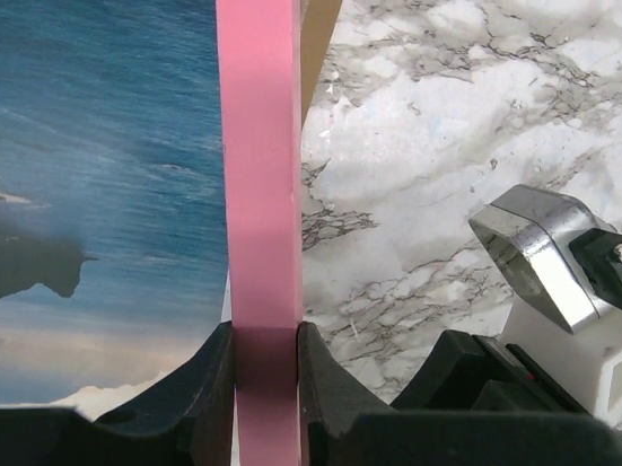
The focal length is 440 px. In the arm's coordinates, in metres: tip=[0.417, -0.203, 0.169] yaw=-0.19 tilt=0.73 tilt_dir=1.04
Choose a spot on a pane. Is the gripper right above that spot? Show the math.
Pane: at (75, 236)
Where the gripper would land: (268, 332)
Error right in the image ≈ -0.081 m
Error up in the image ≈ 0.021 m
Image right, in the arm's axes = (cos(yaw), sin(yaw)) = (cos(-0.19), sin(-0.19)) = (0.982, -0.189)
Image up, in the arm's axes = (-sin(yaw), cos(yaw)) = (0.189, 0.982)
Move = error right × image right + error up × image up = -0.081 × (0.982, -0.189) + 0.021 × (0.189, 0.982) = (-0.076, 0.036) m
Goal = tip + move = (0.417, -0.203) + (-0.076, 0.036) = (0.341, -0.167) m
Distance to move = √((-0.076)² + 0.036²) = 0.084 m
Lined up (within 0.02 m)? 0.084 ≥ 0.02, so no
